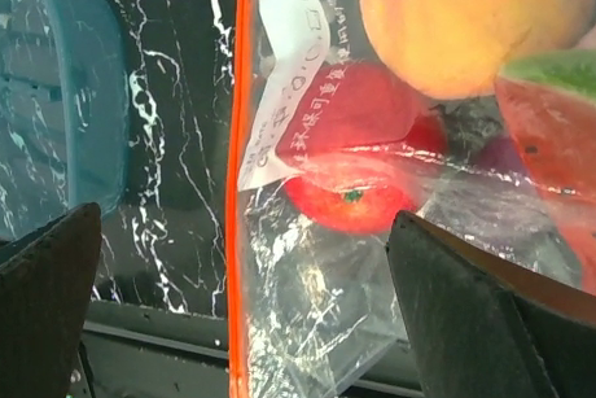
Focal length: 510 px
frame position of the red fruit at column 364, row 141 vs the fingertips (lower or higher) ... higher
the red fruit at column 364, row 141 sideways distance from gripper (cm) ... 5.1 right
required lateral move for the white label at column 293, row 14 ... right
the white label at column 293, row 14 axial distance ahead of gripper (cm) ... 11.7
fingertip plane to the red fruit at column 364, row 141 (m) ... 0.056
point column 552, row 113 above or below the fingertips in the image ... above
